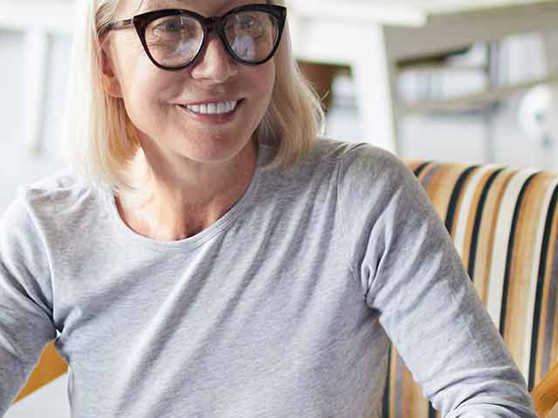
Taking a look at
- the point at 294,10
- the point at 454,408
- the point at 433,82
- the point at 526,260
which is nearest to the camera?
the point at 454,408

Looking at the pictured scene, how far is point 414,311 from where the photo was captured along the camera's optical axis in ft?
4.86

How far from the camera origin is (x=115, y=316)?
1.55 metres

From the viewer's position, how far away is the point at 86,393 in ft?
5.16

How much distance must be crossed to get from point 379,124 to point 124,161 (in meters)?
2.22

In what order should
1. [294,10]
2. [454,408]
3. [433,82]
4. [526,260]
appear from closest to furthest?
[454,408] → [526,260] → [294,10] → [433,82]

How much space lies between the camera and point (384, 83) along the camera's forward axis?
149 inches

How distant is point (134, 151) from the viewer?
5.40 ft

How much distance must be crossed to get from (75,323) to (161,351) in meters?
0.12

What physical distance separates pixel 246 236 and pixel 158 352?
0.17 meters

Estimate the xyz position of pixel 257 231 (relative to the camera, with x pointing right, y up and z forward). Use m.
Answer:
(-0.02, -0.03, 1.52)

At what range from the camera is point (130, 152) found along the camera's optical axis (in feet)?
5.38

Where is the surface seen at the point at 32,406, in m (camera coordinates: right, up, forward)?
(-0.59, -0.47, 3.12)

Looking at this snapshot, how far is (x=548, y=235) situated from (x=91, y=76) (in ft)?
2.29

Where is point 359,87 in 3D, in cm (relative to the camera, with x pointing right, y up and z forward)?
(24, 36, 386)

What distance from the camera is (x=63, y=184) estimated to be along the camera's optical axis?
1.64 metres

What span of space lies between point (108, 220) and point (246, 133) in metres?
0.21

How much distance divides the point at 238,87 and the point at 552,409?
53cm

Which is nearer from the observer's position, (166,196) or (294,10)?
(166,196)

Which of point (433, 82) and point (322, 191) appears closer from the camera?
point (322, 191)

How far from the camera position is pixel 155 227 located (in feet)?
5.16

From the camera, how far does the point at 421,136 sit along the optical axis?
19.7 ft

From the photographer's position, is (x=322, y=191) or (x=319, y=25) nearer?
(x=322, y=191)
